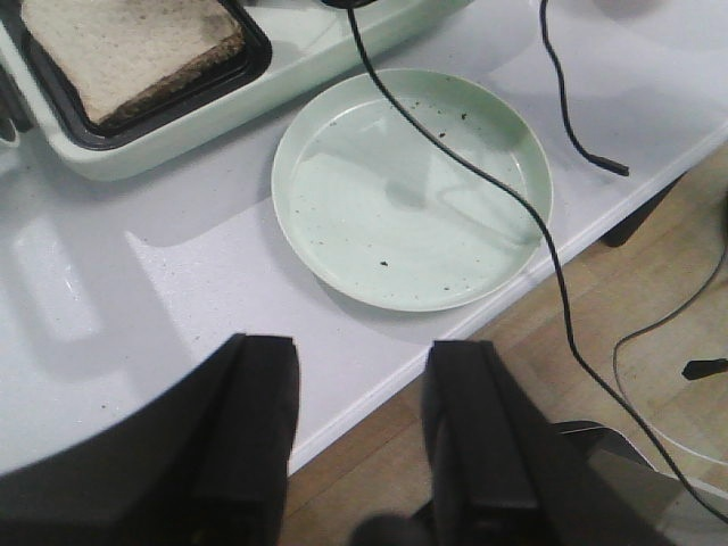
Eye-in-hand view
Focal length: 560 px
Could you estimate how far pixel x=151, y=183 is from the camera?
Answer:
38.6 centimetres
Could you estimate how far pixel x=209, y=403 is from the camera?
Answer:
8.7 centimetres
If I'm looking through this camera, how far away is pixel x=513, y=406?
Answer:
9.2 centimetres
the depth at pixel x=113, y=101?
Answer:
32.9 centimetres
